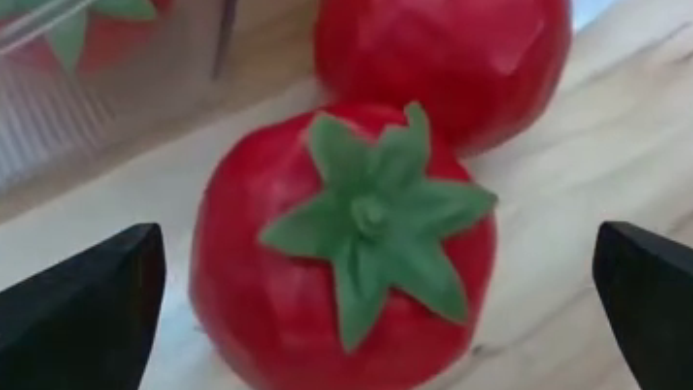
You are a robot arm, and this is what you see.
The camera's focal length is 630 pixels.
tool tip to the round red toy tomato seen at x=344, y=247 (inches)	0.3
